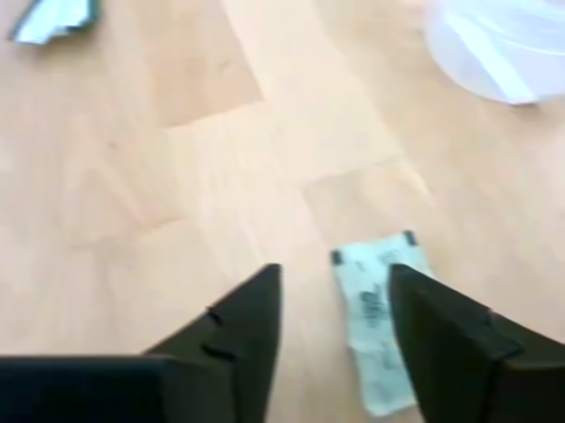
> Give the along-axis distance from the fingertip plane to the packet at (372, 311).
0.5 in
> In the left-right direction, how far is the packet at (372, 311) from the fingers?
right by 0.6 in
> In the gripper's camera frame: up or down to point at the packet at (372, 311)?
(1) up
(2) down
2
